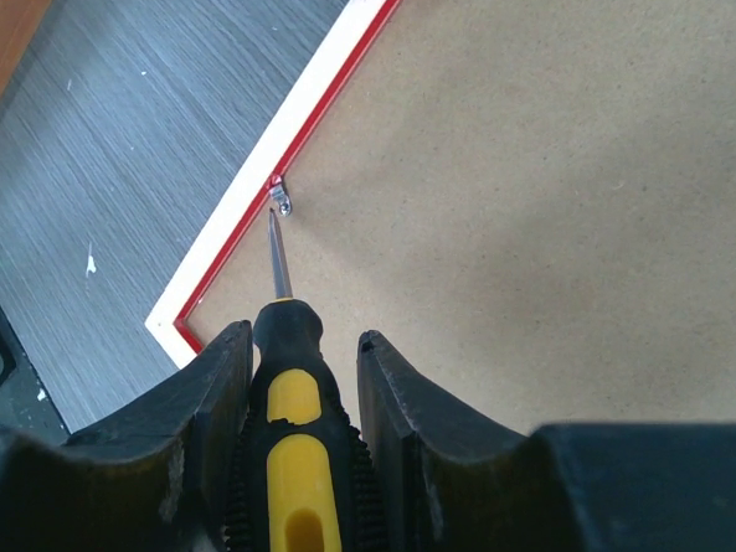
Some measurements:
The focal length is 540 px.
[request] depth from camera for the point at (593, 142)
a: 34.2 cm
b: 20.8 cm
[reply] b
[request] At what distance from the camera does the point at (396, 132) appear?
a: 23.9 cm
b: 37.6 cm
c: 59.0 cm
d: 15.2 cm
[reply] a
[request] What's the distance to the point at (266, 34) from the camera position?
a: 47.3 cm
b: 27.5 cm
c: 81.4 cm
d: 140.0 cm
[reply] b
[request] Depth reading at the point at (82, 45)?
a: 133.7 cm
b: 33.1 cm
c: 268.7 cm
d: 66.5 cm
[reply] b
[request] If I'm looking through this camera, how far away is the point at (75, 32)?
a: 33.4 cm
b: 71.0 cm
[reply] a
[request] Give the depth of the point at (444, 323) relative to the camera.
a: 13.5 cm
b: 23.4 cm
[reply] b
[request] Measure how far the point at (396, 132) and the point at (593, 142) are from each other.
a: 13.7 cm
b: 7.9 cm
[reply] b
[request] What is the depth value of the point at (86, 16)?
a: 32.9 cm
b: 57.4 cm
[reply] a
